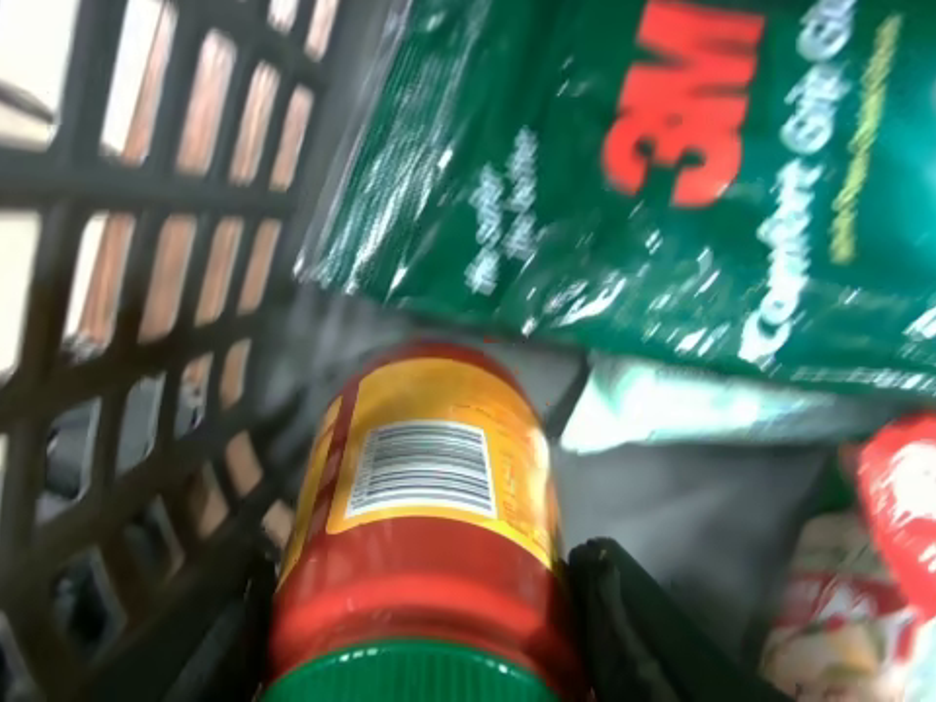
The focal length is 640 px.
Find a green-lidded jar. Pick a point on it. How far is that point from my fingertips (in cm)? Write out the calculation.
Where the fingertips would meet: pixel (417, 576), depth ≈ 9.5 cm
Green-lidded jar: pixel (406, 669), depth ≈ 6.1 cm
Ahead = object depth - fingertip depth = 6.1 - 9.5 = -3.4 cm
Right of the fingertips ≈ -0.1 cm
Down from the fingertips ≈ -0.3 cm
Total distance = √(ahead² + right² + down²) = √((-3.4)² + (-0.1)² + (-0.3)²) = 3.4 cm
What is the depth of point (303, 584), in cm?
7.4
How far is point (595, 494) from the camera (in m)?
0.206
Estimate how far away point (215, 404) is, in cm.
17.7
